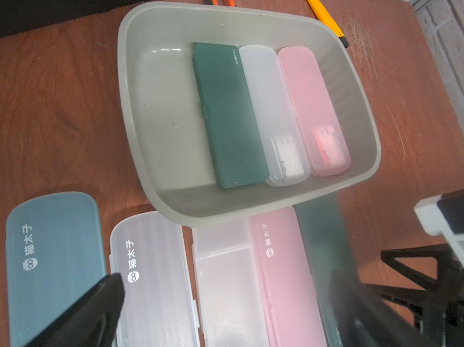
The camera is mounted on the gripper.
> Does the end effector have to travel left to line up with the storage box seen at (161, 28)?
yes
> What's the z-distance of the storage box seen at (161, 28) from the camera? Round it. Write numbers in words.
twenty-nine centimetres
> how far up or down should you move the gripper, in its own frame, to line up on the storage box seen at (161, 28)? Round it. Write numbers in words.
nine centimetres up
